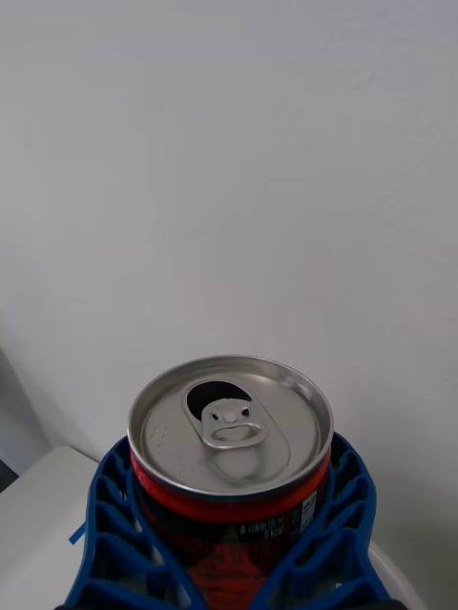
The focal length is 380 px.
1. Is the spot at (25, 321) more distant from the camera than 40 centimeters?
Yes
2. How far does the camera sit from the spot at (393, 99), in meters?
Roughly 0.156 meters
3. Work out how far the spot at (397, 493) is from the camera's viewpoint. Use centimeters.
Roughly 26.6 centimeters
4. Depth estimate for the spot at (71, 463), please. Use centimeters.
Roughly 71.6 centimeters
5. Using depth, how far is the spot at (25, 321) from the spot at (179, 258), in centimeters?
Roughly 38.7 centimeters
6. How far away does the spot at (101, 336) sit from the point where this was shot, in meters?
Roughly 0.430 meters
